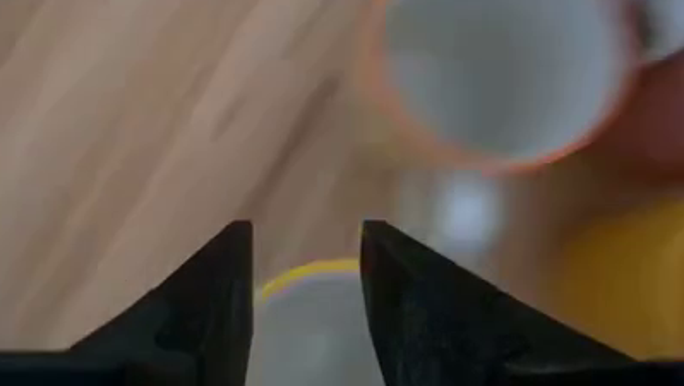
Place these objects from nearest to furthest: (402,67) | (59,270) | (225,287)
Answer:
(225,287) < (402,67) < (59,270)

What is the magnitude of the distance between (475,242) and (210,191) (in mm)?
145

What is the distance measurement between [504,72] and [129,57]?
21.9cm

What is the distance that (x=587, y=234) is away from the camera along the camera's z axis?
11.55 inches

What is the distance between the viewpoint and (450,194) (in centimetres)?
29.6

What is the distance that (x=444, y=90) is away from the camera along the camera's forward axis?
0.18 meters

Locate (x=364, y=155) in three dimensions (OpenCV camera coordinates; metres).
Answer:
(0.012, -0.022, 0.326)

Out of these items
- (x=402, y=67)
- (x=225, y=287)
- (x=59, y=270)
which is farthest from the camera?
(x=59, y=270)

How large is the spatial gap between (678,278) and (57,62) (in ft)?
1.03

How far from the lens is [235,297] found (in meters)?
0.08

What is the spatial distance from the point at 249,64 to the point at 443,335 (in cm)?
27.2

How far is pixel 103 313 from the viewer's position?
29.8 cm

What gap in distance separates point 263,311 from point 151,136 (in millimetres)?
121

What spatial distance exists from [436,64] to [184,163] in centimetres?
17.6

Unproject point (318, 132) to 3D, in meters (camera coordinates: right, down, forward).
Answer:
(-0.015, -0.035, 0.323)

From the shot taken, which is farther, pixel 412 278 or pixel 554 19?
pixel 554 19

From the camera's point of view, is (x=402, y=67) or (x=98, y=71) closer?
(x=402, y=67)

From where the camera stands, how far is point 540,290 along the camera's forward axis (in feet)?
0.98

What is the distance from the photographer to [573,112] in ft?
0.62

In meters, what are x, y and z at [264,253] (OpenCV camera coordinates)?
(-0.044, 0.033, 0.312)

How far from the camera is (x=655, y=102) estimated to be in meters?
0.26

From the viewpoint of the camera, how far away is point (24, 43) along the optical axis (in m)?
0.30

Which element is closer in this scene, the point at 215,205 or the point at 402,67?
the point at 402,67
